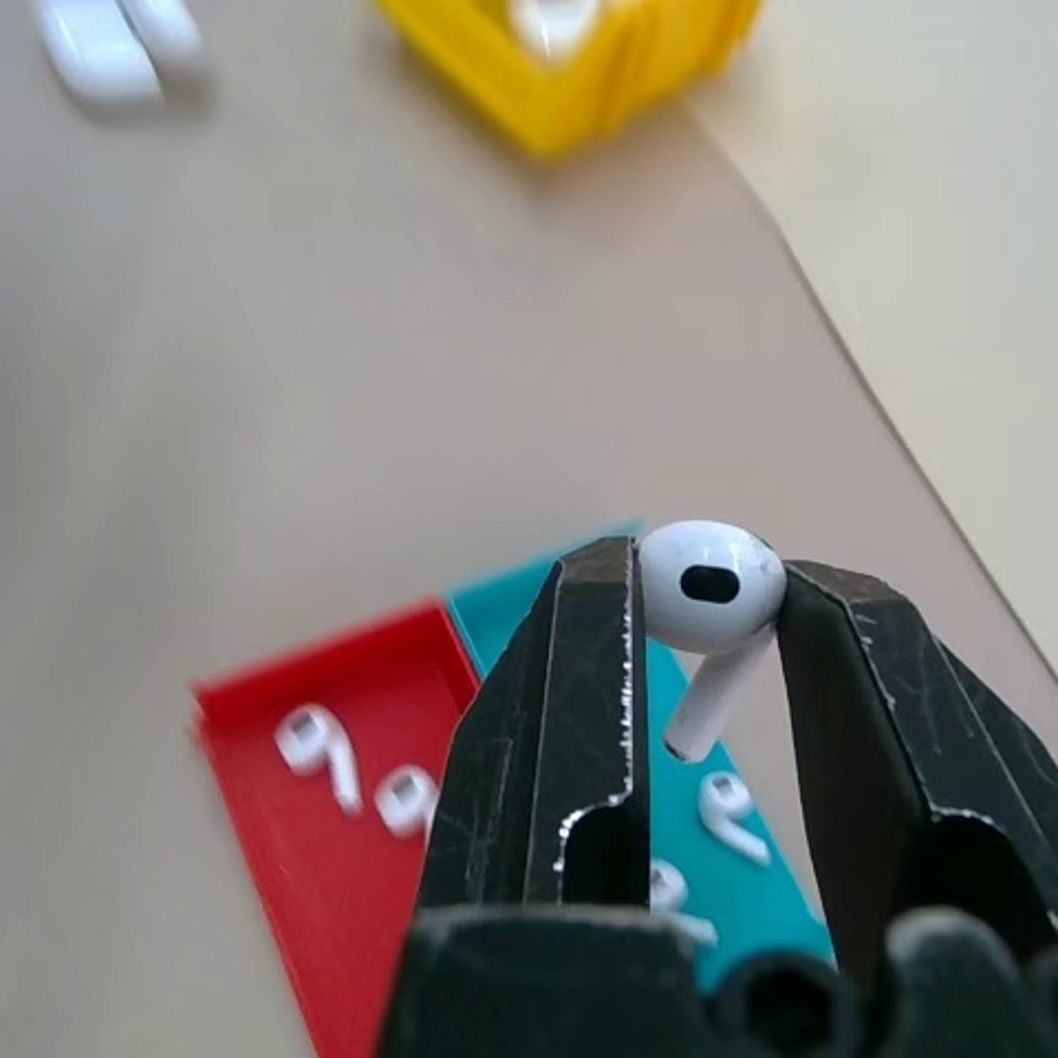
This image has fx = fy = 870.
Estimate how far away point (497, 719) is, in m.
0.07
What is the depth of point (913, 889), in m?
0.06
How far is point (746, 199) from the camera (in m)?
0.40
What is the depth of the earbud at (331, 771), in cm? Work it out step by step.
Physical span: about 3.3 cm
Endpoints: (292, 712), (358, 811)
Span in pixels = sqrt((358 - 292)^2 + (811 - 712)^2) = 119 px
Distance = focal length * physical span / span in pixels = 870 * 3.3 / 119 = 24.1 cm
